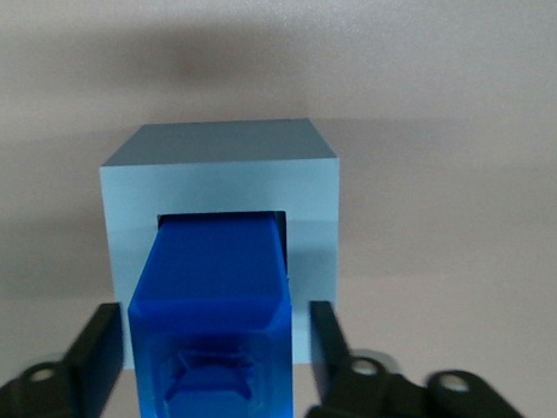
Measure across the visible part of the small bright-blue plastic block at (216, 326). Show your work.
Actual size ≈ 4.6 cm
Endpoints: (131, 330), (291, 323)
Apparent size = √((291 - 131)² + (330 - 323)²) = 160 px
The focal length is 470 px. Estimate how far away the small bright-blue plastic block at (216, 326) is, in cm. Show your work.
Depth = focal length · actual size / apparent size = 470 · 4.6 / 160 = 13.5 cm
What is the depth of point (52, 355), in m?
0.28
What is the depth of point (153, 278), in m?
0.14
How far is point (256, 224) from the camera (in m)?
0.17
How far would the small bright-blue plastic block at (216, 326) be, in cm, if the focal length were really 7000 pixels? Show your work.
Depth = focal length · actual size / apparent size = 7000 · 4.6 / 160 = 201.2 cm
